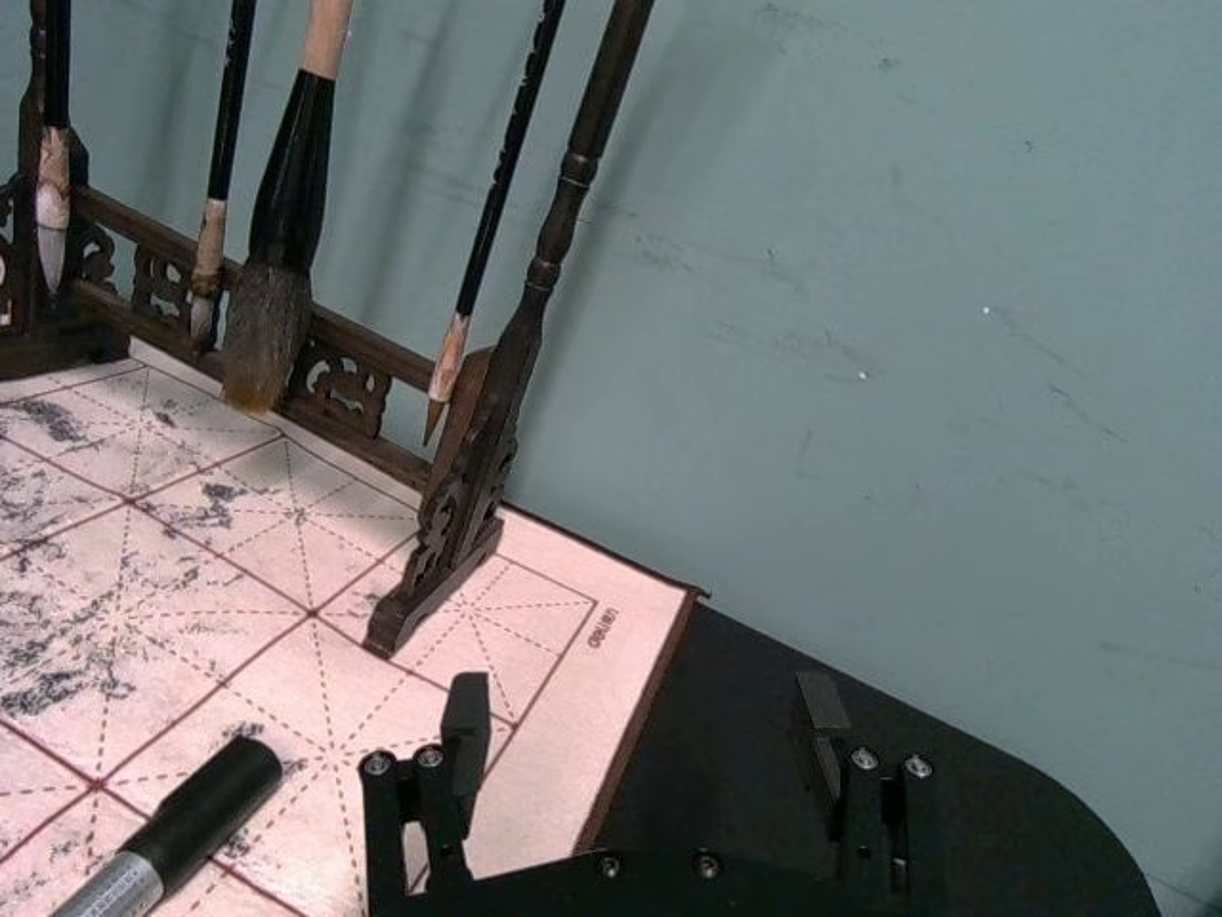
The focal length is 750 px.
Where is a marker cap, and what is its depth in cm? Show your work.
Pixel: (174, 841)
Endpoints: (181, 785), (230, 834)
Span in the image = sqrt((230 - 181)^2 + (834 - 785)^2) = 69 px
Physical span ≈ 2.0 cm
Distance from the camera = focal length * physical span / span in the image = 750 * 2.0 / 69 = 21.7 cm
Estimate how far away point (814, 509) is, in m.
0.402
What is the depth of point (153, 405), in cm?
39.9
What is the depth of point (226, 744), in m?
0.252
